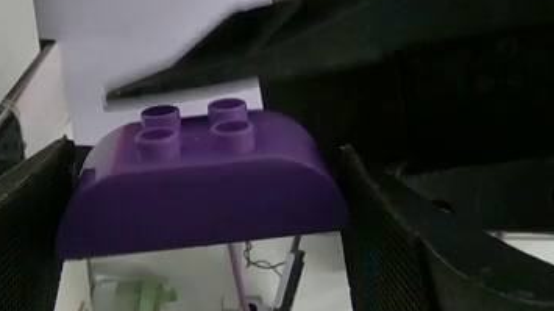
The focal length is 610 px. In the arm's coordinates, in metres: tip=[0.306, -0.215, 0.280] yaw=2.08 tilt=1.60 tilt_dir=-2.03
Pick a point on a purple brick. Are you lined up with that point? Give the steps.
Purple brick: at (202, 185)
Going straight down, the gripper lands: left of the image
Gap right in the image ≈ -0.002 m
Gap up in the image ≈ -0.023 m
Image right, in the arm's axes = (cos(yaw), sin(yaw)) = (cos(2.08), sin(2.08)) = (-0.487, 0.873)
Image up, in the arm's axes = (-sin(yaw), cos(yaw)) = (-0.873, -0.487)
Move = gap right × image right + gap up × image up = -0.002 × (-0.487, 0.873) + (-0.023) × (-0.873, -0.487) = (0.021, 0.009) m
New position = tip + move = (0.306, -0.215) + (0.021, 0.009) = (0.327, -0.206) m
Length of the move = √(0.021² + 0.009²) = 0.023 m
Lined up (within 0.02 m)? 0.023 ≥ 0.02, so no
